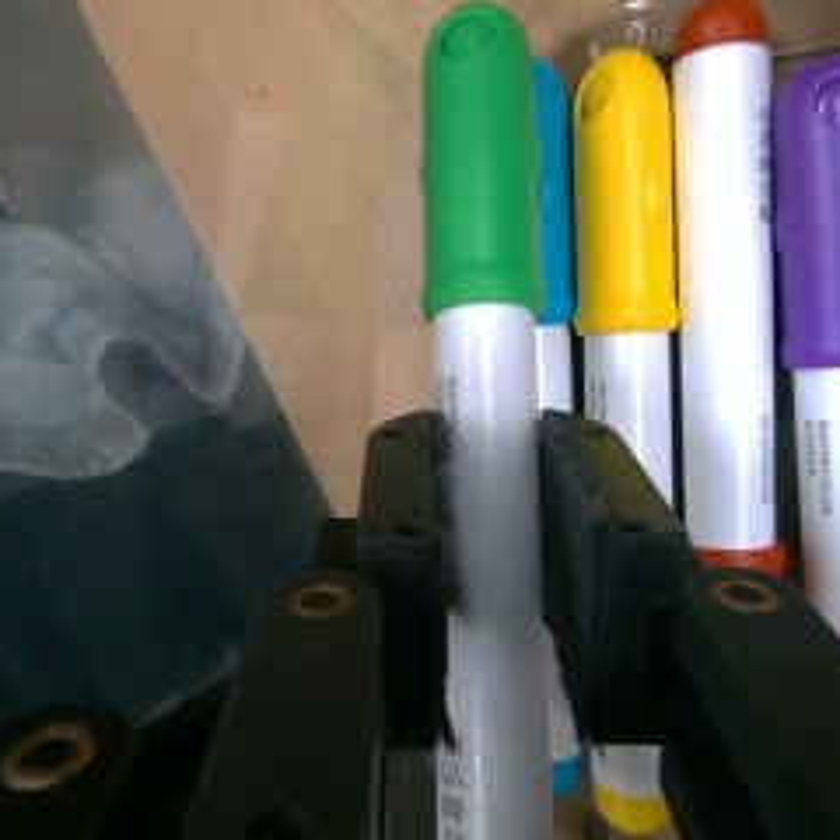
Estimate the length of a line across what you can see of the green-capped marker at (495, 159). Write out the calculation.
Real span ≈ 1.6 cm
Edges: (425, 159), (540, 159)
Span in the image = 540 - 425 = 115 px
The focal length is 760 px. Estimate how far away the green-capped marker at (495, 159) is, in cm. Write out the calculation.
Depth = focal length · real span / span in the image = 760 · 1.6 / 115 = 10.6 cm
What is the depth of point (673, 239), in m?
0.126
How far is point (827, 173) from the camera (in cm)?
11.5
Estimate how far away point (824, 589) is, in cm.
12.1
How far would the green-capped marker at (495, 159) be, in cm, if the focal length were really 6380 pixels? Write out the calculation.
Depth = focal length · real span / span in the image = 6380 · 1.6 / 115 = 88.8 cm
